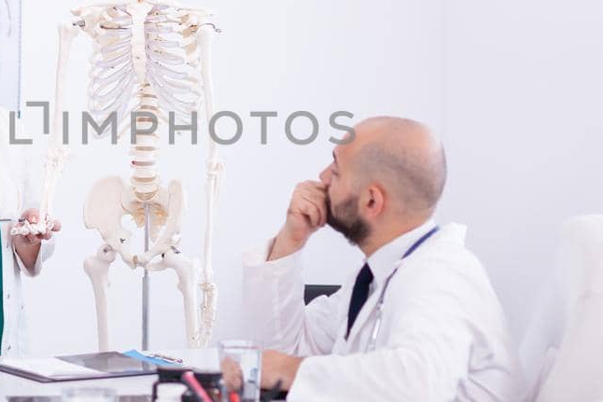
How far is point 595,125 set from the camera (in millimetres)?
4650

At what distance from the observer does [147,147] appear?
351 centimetres

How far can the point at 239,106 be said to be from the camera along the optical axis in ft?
16.8

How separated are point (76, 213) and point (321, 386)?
104 inches

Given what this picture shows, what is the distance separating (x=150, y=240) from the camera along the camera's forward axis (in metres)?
3.50

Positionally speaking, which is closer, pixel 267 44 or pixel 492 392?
pixel 492 392

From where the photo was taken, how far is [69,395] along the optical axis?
1884mm

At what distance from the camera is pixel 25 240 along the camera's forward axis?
125 inches

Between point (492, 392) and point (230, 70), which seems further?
point (230, 70)

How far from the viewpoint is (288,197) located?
17.3 feet

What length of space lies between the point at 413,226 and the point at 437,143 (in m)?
0.16

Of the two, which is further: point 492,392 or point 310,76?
point 310,76

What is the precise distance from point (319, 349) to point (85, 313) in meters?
2.22

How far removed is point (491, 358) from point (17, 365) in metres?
0.92

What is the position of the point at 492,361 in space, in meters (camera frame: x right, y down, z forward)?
(0.33, 0.28, 2.52)

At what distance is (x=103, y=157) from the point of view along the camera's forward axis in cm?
494

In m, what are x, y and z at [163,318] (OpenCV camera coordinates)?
(-0.50, 0.43, 5.10)

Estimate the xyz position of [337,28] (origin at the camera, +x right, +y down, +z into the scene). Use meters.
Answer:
(0.13, -0.64, 5.24)

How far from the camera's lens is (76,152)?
4.88m

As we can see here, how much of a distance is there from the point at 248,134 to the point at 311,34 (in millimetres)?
444

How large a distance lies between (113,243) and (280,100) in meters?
1.76
